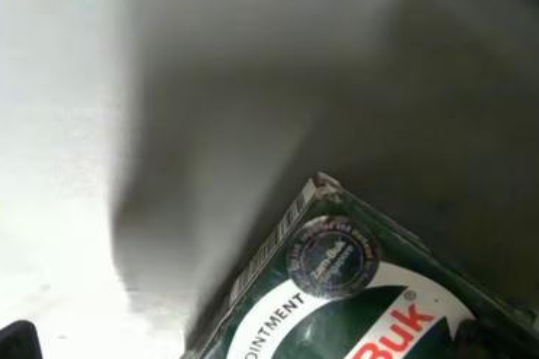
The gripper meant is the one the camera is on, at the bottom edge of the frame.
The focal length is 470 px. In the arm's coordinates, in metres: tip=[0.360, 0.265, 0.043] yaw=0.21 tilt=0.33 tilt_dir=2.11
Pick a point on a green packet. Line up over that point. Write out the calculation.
Green packet: pixel (352, 342)
Spot straight below the gripper: (234, 349)
Gap right in the image ≈ 0.023 m
Gap up in the image ≈ 0.003 m
Image right, in the arm's axes = (cos(yaw), sin(yaw)) = (cos(0.21), sin(0.21)) = (0.978, 0.208)
Image up, in the arm's axes = (-sin(yaw), cos(yaw)) = (-0.208, 0.978)
Move = gap right × image right + gap up × image up = 0.023 × (0.978, 0.208) + 0.003 × (-0.208, 0.978) = (0.022, 0.008) m
Goal = tip + move = (0.360, 0.265) + (0.022, 0.008) = (0.382, 0.273) m
Distance to move = √(0.022² + 0.008²) = 0.023 m
Lined up before the move (within 0.02 m)? 0.023 ≥ 0.02, so no
